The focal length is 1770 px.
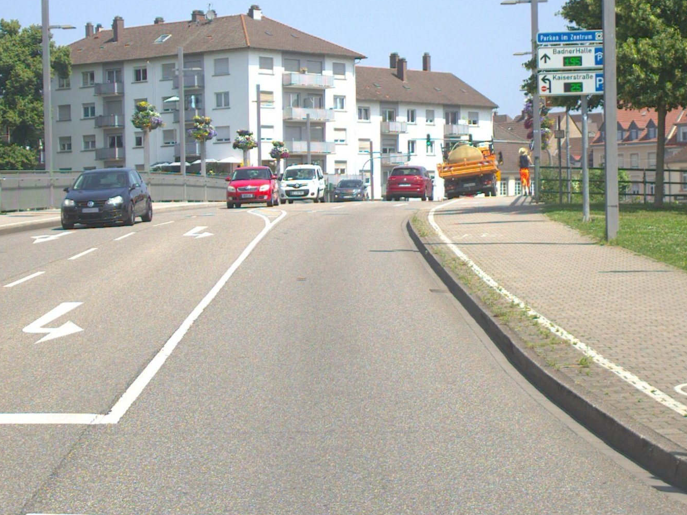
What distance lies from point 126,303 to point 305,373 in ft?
23.7

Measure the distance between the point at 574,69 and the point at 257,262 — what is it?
16.2 meters

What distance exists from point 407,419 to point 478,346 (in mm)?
5089

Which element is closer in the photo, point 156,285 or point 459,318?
point 459,318

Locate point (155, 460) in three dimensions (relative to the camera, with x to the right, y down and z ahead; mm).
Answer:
(-1119, 1196, 10523)

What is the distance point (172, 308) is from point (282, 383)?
22.8ft

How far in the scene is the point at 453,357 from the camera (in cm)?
1664

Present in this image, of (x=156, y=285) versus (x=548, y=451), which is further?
(x=156, y=285)

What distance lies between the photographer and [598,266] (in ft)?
84.6

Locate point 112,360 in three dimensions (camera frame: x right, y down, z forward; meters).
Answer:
(-2.07, 0.92, 15.87)

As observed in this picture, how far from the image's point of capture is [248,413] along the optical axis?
12684 mm

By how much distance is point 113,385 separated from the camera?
46.5ft

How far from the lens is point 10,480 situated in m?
9.87

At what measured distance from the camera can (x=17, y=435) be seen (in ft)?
37.7

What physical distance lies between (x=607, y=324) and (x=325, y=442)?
7156mm

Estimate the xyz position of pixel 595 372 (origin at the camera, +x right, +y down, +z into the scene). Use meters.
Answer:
(2.02, 0.91, 14.30)

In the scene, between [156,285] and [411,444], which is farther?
[156,285]

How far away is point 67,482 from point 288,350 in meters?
7.29

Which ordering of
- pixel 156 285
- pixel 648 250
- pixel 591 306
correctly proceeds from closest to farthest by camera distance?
pixel 591 306, pixel 156 285, pixel 648 250

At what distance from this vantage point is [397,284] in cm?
2538

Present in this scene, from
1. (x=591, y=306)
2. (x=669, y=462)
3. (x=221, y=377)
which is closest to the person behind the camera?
(x=669, y=462)

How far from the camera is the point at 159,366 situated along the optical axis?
1547cm

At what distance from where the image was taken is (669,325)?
17.7 metres
